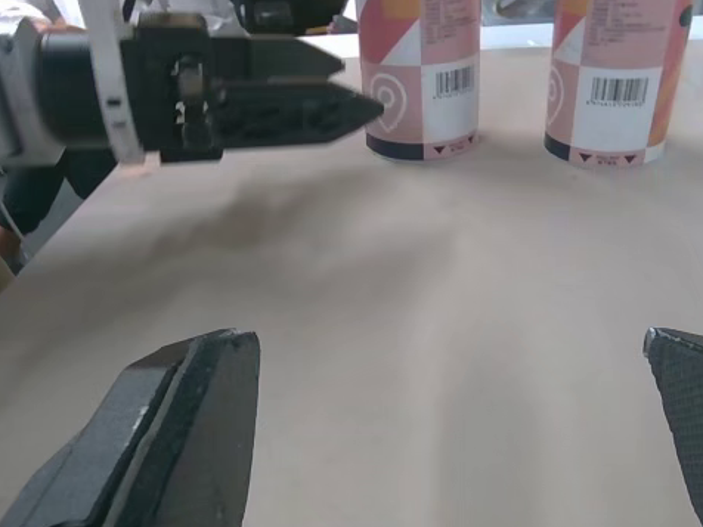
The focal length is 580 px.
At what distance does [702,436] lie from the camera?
80mm

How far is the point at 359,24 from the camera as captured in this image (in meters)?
0.310

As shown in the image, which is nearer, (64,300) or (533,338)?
(533,338)

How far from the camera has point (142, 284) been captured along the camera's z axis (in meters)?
0.249

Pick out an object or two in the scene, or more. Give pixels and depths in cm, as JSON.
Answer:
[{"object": "barcode", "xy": [455, 81], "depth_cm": 31.4}]

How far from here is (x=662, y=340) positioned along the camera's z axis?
94mm

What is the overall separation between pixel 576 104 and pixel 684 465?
24.5 centimetres

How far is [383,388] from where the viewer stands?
0.182 meters

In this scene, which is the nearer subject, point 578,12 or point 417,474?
point 417,474

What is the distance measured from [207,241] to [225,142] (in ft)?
0.160

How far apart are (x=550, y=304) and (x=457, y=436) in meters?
0.072

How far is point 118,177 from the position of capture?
354 millimetres

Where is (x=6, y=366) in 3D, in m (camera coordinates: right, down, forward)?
(-0.124, 0.038, 0.214)

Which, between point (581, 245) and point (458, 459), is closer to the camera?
point (458, 459)

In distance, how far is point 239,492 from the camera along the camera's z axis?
84 millimetres

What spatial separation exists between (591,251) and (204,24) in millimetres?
186

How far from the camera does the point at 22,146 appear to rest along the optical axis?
261mm

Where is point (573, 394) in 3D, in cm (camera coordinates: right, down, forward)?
(6.8, 4.0, 17.0)
